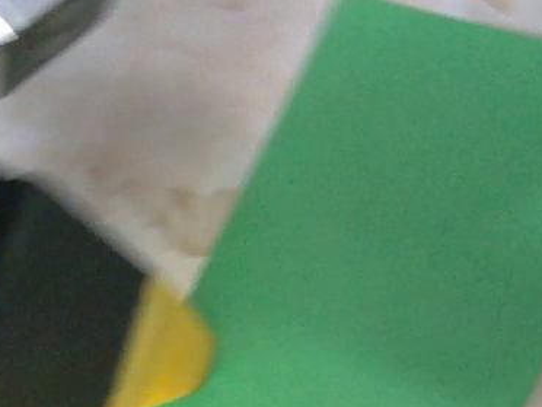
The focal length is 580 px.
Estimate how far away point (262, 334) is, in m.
0.180
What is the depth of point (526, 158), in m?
0.161
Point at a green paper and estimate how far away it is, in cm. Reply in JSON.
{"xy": [388, 289], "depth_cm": 16.9}
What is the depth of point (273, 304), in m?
0.180
